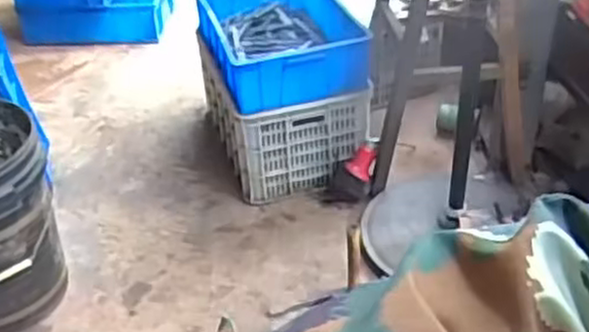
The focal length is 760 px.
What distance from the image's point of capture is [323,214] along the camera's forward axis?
2.06 meters

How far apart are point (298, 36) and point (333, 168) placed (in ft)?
1.47

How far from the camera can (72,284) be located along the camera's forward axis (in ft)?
6.22

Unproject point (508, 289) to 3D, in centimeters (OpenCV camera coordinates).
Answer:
(8.0, 4.6, 28.2)

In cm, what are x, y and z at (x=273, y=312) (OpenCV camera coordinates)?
(-5.0, 34.4, 177.1)

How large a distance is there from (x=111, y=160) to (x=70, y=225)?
337 mm

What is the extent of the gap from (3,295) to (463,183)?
116.8cm

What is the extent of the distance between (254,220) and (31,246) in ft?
2.03

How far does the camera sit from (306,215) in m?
2.06

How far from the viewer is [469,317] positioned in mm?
285

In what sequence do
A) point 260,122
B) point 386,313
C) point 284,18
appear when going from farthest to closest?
point 284,18 → point 260,122 → point 386,313

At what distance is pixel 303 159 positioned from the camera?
6.756 feet

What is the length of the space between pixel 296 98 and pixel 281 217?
0.34m

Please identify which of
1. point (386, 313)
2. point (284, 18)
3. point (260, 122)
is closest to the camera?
point (386, 313)

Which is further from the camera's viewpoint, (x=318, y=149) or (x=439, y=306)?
(x=318, y=149)

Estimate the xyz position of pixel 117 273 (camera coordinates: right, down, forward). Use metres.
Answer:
(-0.453, 0.274, 1.921)

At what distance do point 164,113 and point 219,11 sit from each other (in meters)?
0.50

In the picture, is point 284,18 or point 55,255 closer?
point 55,255

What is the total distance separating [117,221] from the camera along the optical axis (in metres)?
2.10

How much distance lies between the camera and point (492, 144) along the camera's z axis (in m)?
2.28

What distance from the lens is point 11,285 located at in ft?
5.52

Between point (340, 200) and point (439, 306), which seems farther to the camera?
point (340, 200)

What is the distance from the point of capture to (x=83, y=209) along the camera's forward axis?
7.070 ft
